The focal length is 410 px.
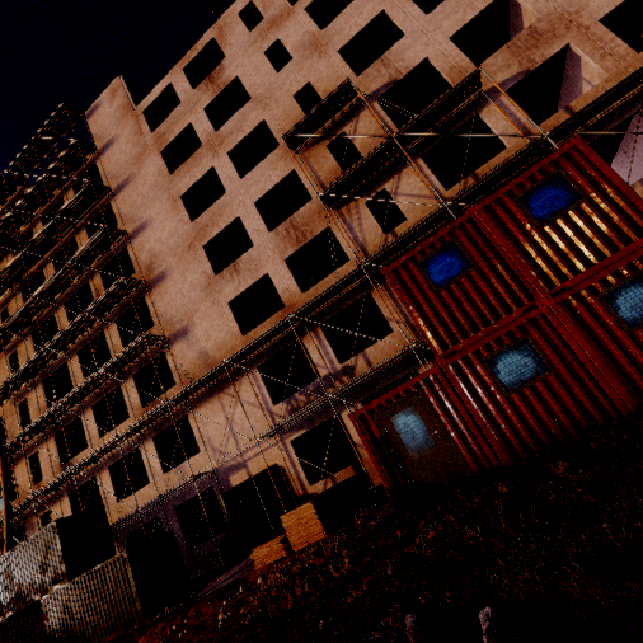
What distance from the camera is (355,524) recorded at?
11.8m

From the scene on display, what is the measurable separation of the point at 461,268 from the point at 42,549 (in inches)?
834

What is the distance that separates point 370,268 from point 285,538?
10999mm

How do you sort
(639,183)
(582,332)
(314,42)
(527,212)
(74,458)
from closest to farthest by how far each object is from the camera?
(582,332)
(527,212)
(639,183)
(314,42)
(74,458)

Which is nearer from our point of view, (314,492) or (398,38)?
(314,492)

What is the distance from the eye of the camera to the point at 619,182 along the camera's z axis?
8.28 meters

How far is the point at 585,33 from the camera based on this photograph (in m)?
16.3

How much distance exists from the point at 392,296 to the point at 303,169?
23.8 ft

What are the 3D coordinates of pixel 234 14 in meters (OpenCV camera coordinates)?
(-5.42, -19.06, 24.48)

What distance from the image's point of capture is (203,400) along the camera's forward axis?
21695 mm

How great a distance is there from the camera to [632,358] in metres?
7.94

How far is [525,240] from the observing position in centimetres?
888

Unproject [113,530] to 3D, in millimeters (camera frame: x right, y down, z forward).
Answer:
(-11850, 11872, 22847)

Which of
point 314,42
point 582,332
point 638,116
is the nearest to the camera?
point 582,332

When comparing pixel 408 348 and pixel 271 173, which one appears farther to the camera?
pixel 271 173

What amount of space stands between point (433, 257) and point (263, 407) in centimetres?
1316

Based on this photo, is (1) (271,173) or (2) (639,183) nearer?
(2) (639,183)

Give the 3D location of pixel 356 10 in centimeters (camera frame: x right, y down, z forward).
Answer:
(179, -1616, 2084)

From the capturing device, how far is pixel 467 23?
60.4 ft

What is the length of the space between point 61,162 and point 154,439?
68.4ft

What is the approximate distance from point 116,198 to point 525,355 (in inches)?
1078

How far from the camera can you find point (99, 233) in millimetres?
24459

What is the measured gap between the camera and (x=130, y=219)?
1025 inches
